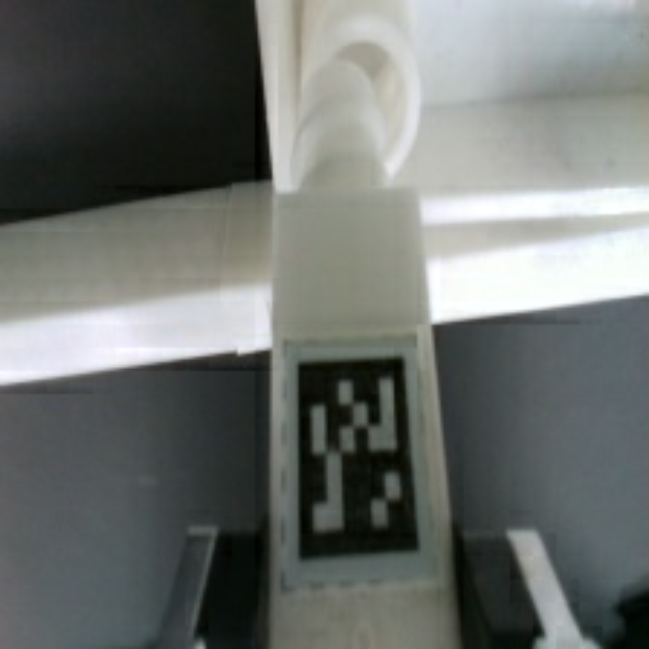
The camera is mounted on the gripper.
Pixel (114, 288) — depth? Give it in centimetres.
16.4 cm
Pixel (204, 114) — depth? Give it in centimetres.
16.2 cm
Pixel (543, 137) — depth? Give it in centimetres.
15.2 cm
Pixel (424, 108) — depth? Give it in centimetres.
15.9 cm
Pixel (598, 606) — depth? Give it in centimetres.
39.1 cm
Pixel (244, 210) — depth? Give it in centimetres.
17.1 cm
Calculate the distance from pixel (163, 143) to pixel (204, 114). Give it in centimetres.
1.8 cm
